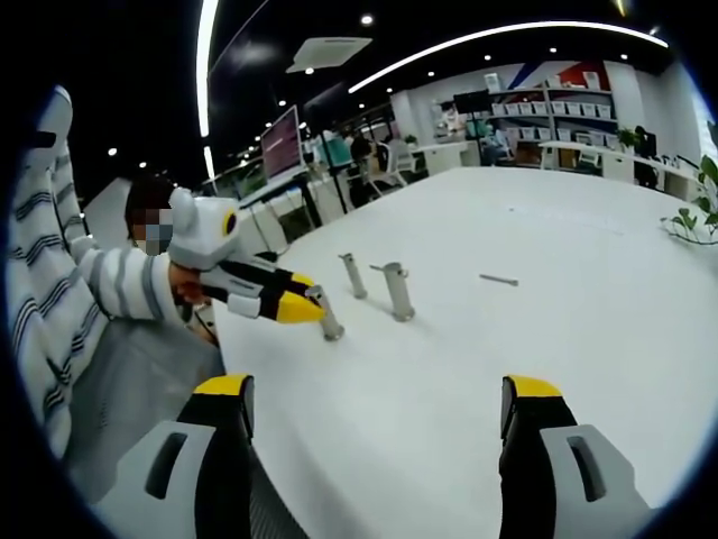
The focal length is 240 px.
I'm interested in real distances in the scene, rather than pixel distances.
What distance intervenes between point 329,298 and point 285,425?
0.652 feet

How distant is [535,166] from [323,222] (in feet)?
14.370

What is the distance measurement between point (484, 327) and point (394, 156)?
2.342 metres

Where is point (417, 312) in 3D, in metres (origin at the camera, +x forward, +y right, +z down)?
(0.266, 0.054, 0.043)

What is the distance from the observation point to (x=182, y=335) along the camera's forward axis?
261mm

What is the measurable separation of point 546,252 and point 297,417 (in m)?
0.382

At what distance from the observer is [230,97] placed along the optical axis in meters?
2.508

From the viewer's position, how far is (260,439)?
163mm

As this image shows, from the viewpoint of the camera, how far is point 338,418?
175 millimetres

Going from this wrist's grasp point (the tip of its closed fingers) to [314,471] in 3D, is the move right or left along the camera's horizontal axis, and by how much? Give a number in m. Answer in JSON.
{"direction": "left", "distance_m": 0.047}

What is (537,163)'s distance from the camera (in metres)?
3.539

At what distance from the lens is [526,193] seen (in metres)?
0.520

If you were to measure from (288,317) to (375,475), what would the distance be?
162 mm

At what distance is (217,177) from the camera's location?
13.863 feet

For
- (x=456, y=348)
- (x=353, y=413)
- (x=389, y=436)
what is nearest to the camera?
(x=389, y=436)

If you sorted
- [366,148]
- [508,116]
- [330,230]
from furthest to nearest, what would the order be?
[508,116]
[366,148]
[330,230]

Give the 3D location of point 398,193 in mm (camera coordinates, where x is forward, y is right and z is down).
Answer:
(814, 100, -289)

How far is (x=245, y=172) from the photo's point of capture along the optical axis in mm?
4477

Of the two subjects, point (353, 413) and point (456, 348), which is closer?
point (353, 413)

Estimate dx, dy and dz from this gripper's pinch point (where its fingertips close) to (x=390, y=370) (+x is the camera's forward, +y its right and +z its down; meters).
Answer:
(0.083, 0.015, 0.027)

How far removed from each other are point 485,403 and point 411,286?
0.613 feet

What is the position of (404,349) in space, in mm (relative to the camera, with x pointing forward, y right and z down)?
(225, 33, 74)

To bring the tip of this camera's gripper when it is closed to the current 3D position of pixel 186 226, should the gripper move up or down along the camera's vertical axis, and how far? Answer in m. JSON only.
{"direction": "up", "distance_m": 0.106}

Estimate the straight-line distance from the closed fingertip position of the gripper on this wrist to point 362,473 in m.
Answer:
0.082

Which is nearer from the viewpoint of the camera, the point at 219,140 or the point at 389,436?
the point at 389,436

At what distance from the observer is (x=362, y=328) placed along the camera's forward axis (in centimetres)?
27.0

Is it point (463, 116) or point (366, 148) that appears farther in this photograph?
point (463, 116)
